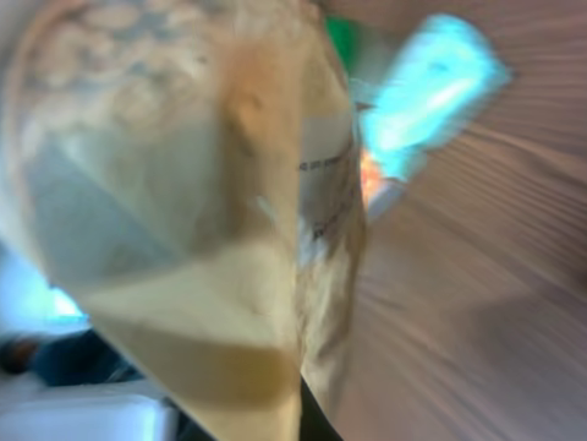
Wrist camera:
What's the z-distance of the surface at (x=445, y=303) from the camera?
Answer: It's roughly 0.335m from the lens.
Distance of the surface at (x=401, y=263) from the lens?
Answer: 0.390m.
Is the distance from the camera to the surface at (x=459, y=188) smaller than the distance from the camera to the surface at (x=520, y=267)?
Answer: No
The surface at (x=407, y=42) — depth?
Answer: I'd say 0.424m.
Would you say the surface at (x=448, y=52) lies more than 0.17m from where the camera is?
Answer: Yes
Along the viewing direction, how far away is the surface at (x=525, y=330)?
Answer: Estimated at 0.272m.
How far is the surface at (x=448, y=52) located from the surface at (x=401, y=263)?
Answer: Straight line: 0.193m.
